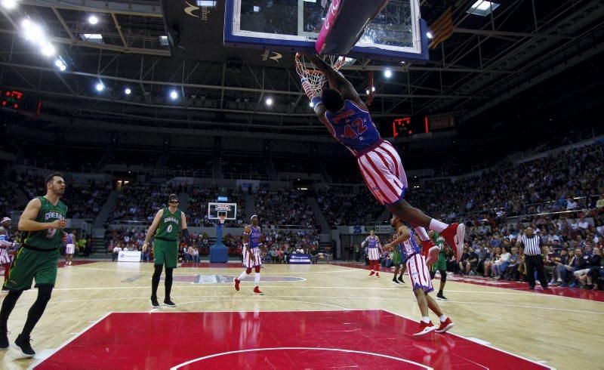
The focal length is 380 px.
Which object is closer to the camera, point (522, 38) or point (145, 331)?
point (145, 331)

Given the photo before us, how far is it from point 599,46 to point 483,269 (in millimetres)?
12563

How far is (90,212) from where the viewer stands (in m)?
30.0

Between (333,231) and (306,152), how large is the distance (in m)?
9.96

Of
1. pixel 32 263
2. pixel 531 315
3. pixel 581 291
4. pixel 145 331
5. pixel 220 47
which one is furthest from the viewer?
pixel 220 47

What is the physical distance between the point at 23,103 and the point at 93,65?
189 inches

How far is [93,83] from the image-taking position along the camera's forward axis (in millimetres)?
26625

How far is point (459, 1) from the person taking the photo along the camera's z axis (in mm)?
16625

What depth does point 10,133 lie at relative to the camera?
103ft

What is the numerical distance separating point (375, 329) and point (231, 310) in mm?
2665

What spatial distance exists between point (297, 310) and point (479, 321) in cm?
302

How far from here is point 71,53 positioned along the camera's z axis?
2189cm

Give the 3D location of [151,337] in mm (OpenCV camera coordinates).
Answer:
(-1847, 1875, 4695)

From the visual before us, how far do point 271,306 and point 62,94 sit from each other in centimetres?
2292

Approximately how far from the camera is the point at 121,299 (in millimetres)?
8023

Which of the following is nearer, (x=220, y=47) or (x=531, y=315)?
(x=531, y=315)

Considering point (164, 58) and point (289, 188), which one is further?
point (289, 188)

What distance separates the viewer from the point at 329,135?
38125 mm

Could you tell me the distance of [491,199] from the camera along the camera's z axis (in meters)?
24.9

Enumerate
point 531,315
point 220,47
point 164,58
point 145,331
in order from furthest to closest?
point 164,58
point 220,47
point 531,315
point 145,331

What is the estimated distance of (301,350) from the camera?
13.8 ft

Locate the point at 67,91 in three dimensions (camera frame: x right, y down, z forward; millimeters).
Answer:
(-17392, -6917, 28406)

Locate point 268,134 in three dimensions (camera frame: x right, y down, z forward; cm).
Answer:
(-317, -474, 3616)
